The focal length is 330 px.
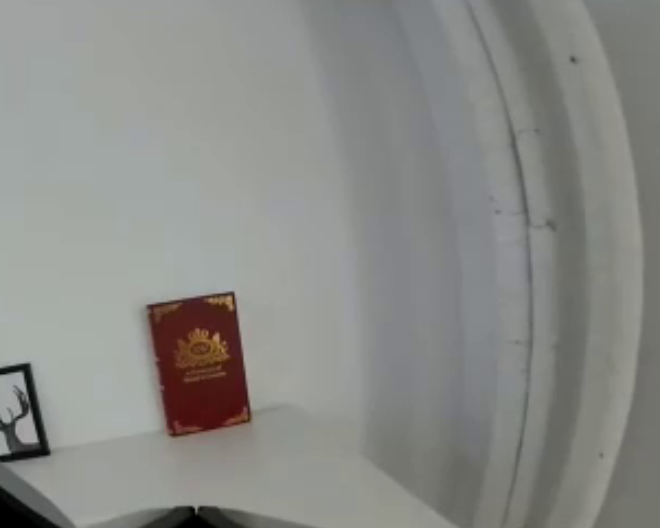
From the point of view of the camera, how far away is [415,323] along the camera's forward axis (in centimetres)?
90.8

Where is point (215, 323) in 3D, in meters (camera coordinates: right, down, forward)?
(-0.217, 0.111, 0.611)

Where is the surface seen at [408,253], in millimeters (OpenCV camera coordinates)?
(204, -30, 918)

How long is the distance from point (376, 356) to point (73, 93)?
36.78 inches

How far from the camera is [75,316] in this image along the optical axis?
0.513m

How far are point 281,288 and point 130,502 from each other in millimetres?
524

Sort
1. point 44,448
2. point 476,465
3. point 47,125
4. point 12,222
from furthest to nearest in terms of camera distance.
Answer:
point 476,465 > point 47,125 > point 12,222 > point 44,448

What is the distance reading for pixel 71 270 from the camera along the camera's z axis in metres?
0.522

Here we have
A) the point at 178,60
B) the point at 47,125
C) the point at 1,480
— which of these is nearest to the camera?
the point at 1,480

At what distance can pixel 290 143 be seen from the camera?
0.789 metres

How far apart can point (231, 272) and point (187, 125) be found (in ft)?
1.110

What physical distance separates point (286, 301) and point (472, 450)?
0.747 m

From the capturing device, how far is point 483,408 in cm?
91.4

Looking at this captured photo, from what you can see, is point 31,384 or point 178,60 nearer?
point 31,384

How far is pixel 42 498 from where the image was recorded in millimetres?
102

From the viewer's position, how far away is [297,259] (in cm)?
76.1

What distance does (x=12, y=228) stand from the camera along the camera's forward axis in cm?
47.1

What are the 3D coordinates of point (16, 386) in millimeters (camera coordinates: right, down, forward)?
(-602, 217, 418)

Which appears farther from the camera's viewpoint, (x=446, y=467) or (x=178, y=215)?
(x=446, y=467)

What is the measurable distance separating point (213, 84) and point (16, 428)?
0.881 m

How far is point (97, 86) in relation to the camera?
0.591 m

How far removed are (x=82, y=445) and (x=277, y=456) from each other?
1.379 ft

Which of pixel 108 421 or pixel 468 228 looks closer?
pixel 108 421
